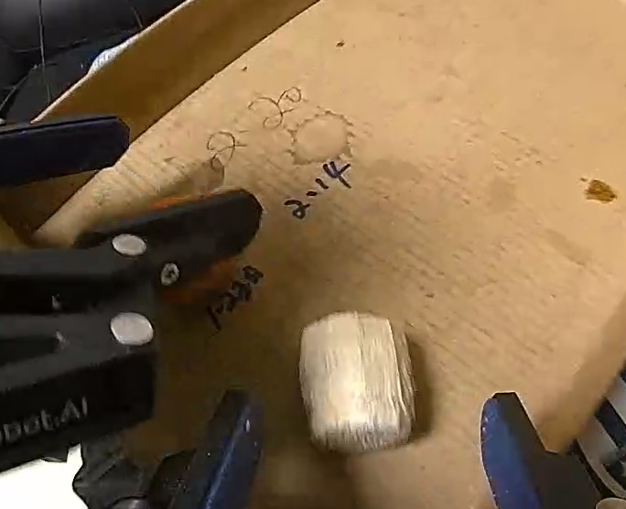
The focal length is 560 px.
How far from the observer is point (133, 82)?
0.217 m

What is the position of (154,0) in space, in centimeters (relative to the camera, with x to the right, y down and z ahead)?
(-31.8, -49.0, 98.9)

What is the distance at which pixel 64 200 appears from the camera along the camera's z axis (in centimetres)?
21.4

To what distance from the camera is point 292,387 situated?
160 mm

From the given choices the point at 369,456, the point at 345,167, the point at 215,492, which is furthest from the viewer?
the point at 345,167

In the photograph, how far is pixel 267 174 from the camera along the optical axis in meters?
0.203

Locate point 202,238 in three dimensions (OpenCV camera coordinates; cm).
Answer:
(-2.6, -0.4, 13.1)

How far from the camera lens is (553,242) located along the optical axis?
17.0 cm

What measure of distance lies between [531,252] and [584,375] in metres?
0.046

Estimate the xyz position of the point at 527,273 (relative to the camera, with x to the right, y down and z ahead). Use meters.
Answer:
(0.066, 0.006, 0.166)

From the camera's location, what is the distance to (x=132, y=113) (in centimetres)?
22.2

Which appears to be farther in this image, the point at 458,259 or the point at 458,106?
the point at 458,106

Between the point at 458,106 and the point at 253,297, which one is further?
the point at 458,106

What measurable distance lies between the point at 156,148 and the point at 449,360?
0.143 m

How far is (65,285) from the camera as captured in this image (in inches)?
3.84

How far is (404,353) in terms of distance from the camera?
0.461 ft

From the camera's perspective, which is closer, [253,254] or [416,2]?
[253,254]

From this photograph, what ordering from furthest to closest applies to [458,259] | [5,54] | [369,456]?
[5,54], [458,259], [369,456]

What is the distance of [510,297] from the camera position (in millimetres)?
163

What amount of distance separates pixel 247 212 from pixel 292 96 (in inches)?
3.77

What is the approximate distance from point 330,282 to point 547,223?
2.91 inches

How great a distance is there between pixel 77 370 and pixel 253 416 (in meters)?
0.040

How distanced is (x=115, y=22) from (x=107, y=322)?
110.3 cm
